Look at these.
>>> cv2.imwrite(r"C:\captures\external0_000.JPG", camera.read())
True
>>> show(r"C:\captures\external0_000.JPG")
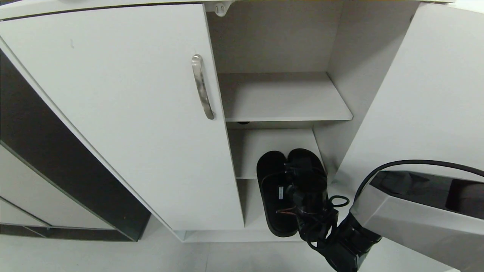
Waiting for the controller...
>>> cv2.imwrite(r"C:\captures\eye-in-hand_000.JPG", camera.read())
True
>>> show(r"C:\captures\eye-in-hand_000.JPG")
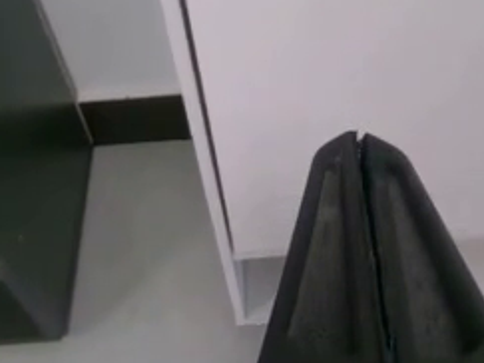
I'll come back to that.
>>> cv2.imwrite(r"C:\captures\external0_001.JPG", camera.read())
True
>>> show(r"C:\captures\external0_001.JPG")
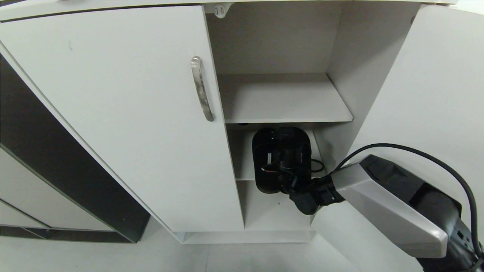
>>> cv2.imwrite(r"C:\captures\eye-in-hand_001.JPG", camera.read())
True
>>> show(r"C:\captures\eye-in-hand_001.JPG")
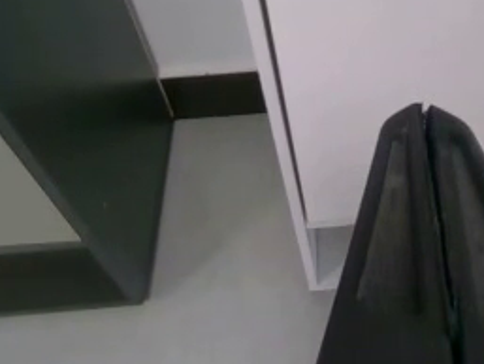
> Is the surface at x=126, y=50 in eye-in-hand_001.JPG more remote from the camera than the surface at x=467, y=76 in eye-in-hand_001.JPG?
Yes.
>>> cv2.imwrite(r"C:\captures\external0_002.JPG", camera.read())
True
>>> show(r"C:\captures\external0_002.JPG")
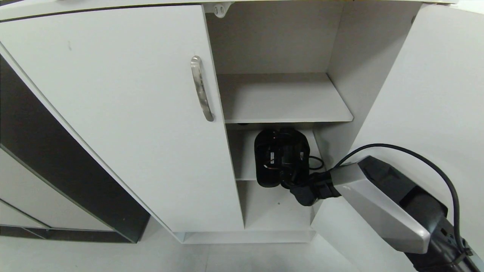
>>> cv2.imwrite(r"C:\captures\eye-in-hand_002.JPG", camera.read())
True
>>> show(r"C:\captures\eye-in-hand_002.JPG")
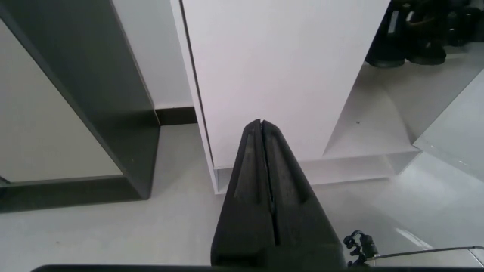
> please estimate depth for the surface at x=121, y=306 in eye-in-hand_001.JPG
The surface at x=121, y=306 in eye-in-hand_001.JPG is at a depth of 674 millimetres.
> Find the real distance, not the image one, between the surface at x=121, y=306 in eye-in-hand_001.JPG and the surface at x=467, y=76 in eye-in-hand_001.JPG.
The estimated distance from the surface at x=467, y=76 in eye-in-hand_001.JPG to the surface at x=121, y=306 in eye-in-hand_001.JPG is 436 millimetres.
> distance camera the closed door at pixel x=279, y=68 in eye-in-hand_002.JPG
Measured from the camera, the closed door at pixel x=279, y=68 in eye-in-hand_002.JPG is 351 millimetres away.
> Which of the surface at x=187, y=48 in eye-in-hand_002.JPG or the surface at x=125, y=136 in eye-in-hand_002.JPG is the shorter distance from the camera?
Between the surface at x=187, y=48 in eye-in-hand_002.JPG and the surface at x=125, y=136 in eye-in-hand_002.JPG, the lens is nearest to the surface at x=187, y=48 in eye-in-hand_002.JPG.
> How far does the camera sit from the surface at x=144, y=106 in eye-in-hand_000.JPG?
In camera coordinates, the surface at x=144, y=106 in eye-in-hand_000.JPG has a depth of 766 millimetres.
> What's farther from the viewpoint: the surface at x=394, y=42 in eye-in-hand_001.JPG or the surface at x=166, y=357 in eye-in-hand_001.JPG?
Comparing how far the surface at x=394, y=42 in eye-in-hand_001.JPG and the surface at x=166, y=357 in eye-in-hand_001.JPG are from the camera, the farther is the surface at x=166, y=357 in eye-in-hand_001.JPG.
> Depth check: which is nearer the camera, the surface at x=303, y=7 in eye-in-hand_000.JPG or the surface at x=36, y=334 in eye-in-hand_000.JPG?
In the comparison between the surface at x=303, y=7 in eye-in-hand_000.JPG and the surface at x=36, y=334 in eye-in-hand_000.JPG, the closer to the camera is the surface at x=303, y=7 in eye-in-hand_000.JPG.
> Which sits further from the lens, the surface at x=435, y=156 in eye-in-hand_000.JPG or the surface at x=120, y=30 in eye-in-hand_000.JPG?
Of the pair the surface at x=120, y=30 in eye-in-hand_000.JPG and the surface at x=435, y=156 in eye-in-hand_000.JPG, the one farther out is the surface at x=120, y=30 in eye-in-hand_000.JPG.
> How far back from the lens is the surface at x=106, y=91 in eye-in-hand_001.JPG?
Relative to the camera, the surface at x=106, y=91 in eye-in-hand_001.JPG sits at a depth of 606 millimetres.
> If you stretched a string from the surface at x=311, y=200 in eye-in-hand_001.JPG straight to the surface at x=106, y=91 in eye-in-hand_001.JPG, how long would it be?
As the crow flies, the surface at x=311, y=200 in eye-in-hand_001.JPG to the surface at x=106, y=91 in eye-in-hand_001.JPG is 227 millimetres.
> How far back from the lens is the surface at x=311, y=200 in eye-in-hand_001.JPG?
The surface at x=311, y=200 in eye-in-hand_001.JPG has a depth from the camera of 507 millimetres.
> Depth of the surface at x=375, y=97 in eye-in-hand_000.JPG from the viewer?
Measured from the camera, the surface at x=375, y=97 in eye-in-hand_000.JPG is 406 millimetres away.
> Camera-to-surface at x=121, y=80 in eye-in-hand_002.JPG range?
The distance from the camera to the surface at x=121, y=80 in eye-in-hand_002.JPG is 527 millimetres.
